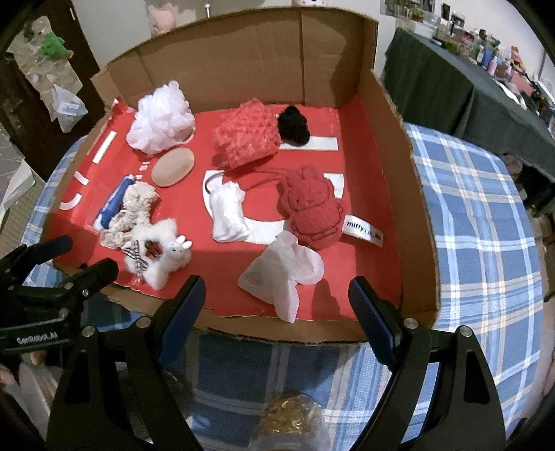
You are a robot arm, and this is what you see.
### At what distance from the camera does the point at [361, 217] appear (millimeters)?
171 millimeters

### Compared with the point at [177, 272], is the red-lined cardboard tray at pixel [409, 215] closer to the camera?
Yep

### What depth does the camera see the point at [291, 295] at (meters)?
0.133 meters

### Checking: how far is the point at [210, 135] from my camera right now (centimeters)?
24.2 centimeters

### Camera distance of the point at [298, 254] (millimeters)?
145 millimeters

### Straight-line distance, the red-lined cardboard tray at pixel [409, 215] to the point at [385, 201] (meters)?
0.037 meters

